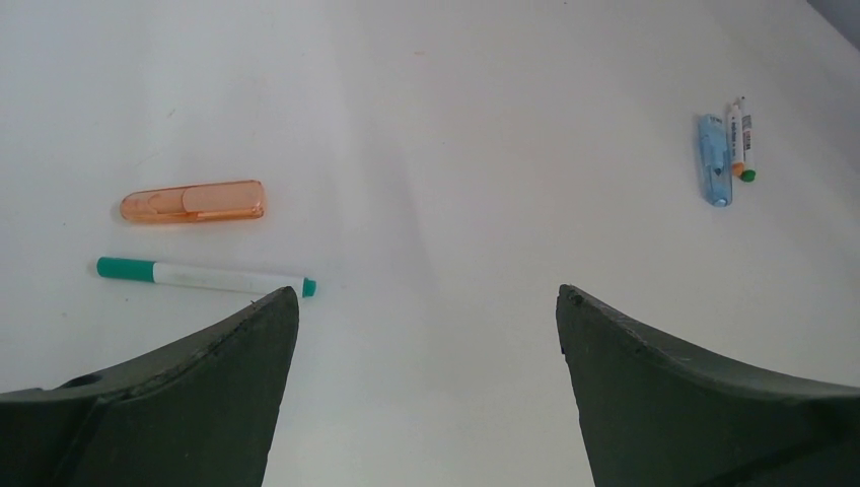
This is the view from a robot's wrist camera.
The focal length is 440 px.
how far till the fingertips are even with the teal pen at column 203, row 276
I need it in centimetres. approx. 7 centimetres
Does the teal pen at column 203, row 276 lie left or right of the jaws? left
